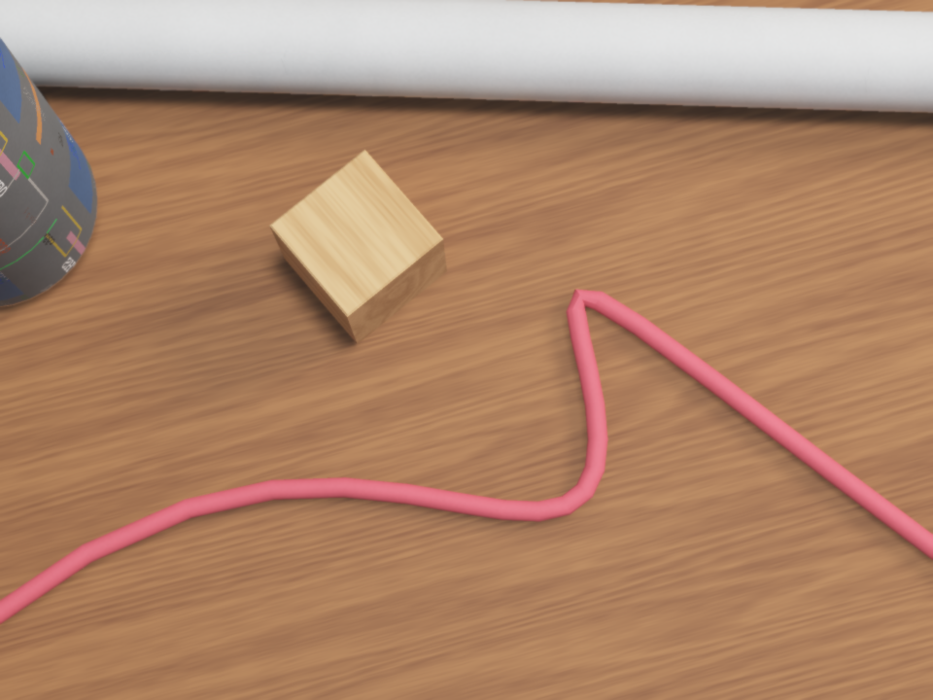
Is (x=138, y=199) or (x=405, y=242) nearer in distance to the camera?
(x=405, y=242)

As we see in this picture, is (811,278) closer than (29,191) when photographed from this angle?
No

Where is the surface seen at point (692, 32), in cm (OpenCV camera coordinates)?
(5.6, -7.8, 41.4)

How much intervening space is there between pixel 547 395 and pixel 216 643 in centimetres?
10.2

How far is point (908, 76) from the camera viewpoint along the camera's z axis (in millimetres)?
413

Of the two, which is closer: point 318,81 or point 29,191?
point 29,191

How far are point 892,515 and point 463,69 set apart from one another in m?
0.15

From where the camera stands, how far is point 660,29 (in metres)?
0.41

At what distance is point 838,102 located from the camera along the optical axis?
42.1 centimetres

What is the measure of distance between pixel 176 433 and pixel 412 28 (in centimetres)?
11.7

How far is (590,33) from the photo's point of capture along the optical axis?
41.5 centimetres

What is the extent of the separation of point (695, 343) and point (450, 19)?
101 millimetres

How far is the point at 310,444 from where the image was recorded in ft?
1.38

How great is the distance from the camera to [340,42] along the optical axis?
41.6 centimetres

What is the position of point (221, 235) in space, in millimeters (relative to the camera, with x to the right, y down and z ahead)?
(-63, -29, 432)

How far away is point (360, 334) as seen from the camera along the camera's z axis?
0.42m

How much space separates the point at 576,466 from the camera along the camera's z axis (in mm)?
417
